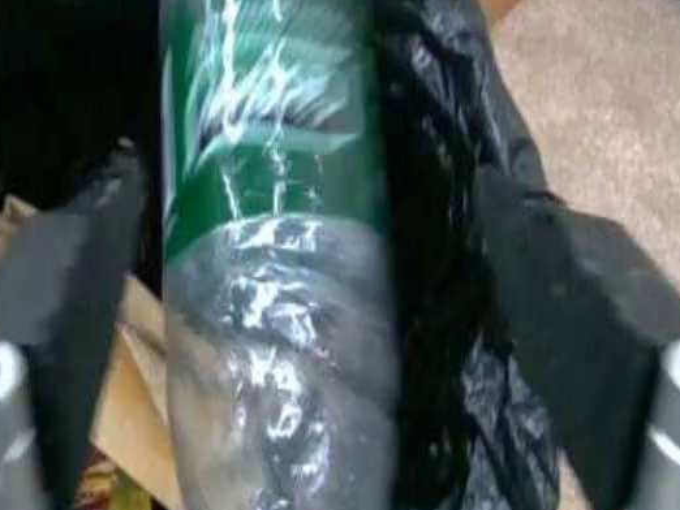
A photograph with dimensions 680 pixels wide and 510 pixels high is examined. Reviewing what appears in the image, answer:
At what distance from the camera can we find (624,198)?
26.30 inches

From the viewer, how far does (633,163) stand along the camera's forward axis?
27.61 inches

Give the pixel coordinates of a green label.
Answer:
[278, 181]

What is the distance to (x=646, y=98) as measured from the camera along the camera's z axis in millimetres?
769

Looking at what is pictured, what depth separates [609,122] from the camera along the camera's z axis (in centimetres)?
73.1

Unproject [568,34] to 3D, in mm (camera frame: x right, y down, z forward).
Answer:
(280, -207, 816)

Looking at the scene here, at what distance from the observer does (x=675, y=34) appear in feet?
2.79

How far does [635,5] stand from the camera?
2.880ft

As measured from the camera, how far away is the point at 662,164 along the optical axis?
706mm

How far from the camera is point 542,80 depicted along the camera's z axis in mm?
757

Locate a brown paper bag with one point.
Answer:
(140,402)
